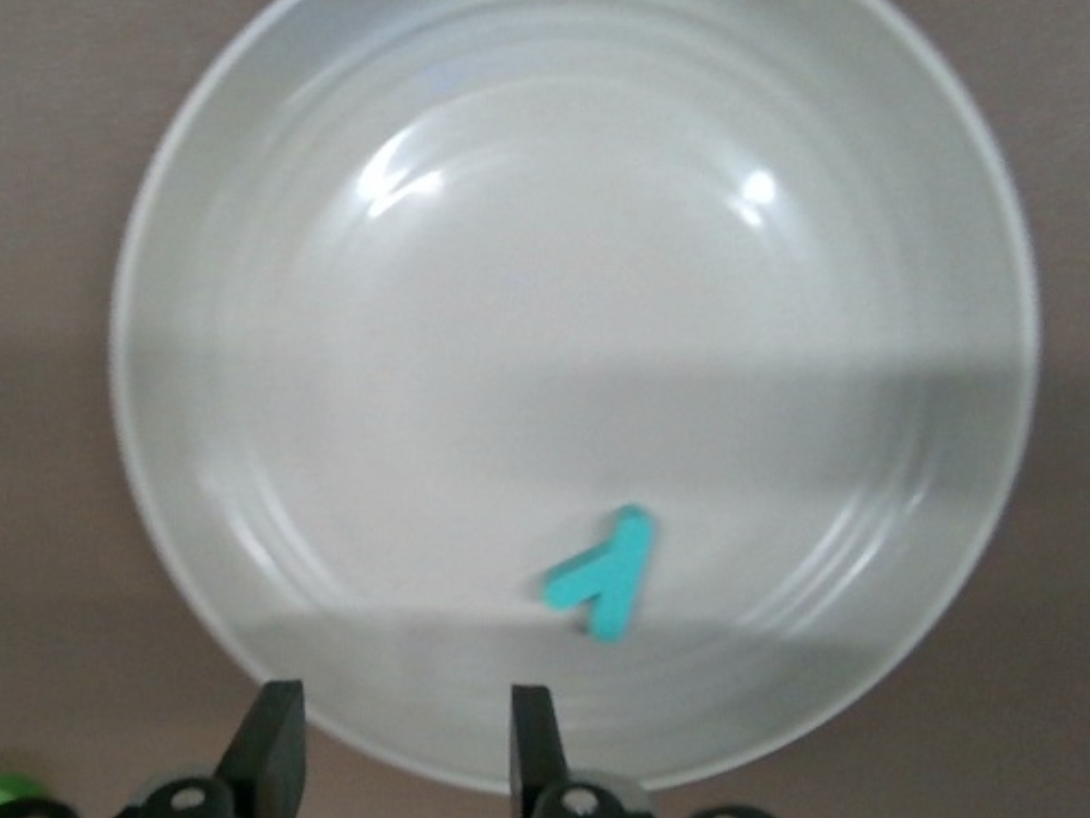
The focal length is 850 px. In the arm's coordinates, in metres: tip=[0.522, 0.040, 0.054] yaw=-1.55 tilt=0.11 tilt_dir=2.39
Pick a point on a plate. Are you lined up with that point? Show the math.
Plate: at (310, 227)
Where the gripper would land: (438, 614)
Gap right in the image ≈ -0.028 m
Gap up in the image ≈ 0.098 m
Image right, in the arm's axes = (cos(yaw), sin(yaw)) = (cos(-1.55), sin(-1.55)) = (0.021, -1.000)
Image up, in the arm's axes = (-sin(yaw), cos(yaw)) = (1.000, 0.021)
Move = gap right × image right + gap up × image up = -0.028 × (0.021, -1.000) + 0.098 × (1.000, 0.021) = (0.097, 0.030) m
Target = tip + move = (0.522, 0.040) + (0.097, 0.030) = (0.619, 0.070) m
Distance to move = √(0.097² + 0.030²) = 0.102 m
Lined up (within 0.02 m)? 0.102 ≥ 0.02, so no
